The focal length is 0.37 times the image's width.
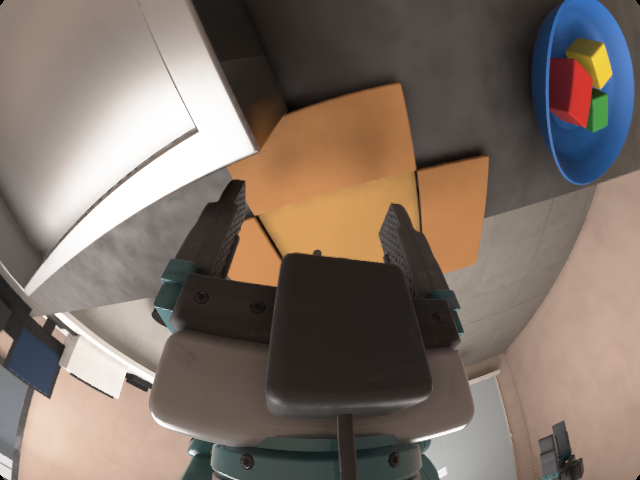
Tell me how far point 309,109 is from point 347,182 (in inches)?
2.47

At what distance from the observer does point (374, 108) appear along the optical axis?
0.462 feet

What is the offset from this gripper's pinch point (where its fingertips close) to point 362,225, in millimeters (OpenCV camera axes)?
(41, 8, 57)

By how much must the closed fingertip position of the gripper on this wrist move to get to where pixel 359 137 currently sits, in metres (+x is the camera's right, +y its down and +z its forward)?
(0.030, -0.051, -0.002)

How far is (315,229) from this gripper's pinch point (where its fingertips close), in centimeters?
6.1

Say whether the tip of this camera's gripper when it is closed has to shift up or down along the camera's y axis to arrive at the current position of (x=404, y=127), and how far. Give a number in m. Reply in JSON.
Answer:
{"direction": "up", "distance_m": 0.058}

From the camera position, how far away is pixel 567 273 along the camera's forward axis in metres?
1.596

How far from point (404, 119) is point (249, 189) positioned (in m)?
0.128

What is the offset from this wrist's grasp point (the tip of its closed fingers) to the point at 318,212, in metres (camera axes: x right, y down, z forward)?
(0.001, -0.003, 0.048)

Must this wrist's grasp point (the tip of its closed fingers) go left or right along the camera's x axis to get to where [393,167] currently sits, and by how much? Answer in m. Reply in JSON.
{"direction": "right", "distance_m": 0.058}

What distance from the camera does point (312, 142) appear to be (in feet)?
0.518

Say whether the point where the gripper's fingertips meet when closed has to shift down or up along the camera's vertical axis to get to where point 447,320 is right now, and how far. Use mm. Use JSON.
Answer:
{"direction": "down", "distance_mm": 50}

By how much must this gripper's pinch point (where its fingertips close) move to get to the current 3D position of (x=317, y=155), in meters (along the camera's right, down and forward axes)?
(0.000, -0.040, 0.008)

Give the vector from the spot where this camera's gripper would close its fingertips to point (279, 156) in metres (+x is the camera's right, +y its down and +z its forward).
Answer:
(-0.027, -0.039, 0.008)

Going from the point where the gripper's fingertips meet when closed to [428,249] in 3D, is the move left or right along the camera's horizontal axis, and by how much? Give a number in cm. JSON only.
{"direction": "right", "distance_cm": 6.1}

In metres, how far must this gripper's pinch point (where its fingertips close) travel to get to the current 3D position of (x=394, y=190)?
0.075

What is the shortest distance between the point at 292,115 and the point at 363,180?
0.072m

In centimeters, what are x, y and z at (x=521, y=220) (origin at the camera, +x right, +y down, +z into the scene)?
(144.0, -13.9, 127.9)

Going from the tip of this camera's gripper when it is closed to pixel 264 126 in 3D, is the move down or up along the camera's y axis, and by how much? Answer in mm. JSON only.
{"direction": "up", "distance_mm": 28}

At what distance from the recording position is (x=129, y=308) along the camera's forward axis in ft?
4.613
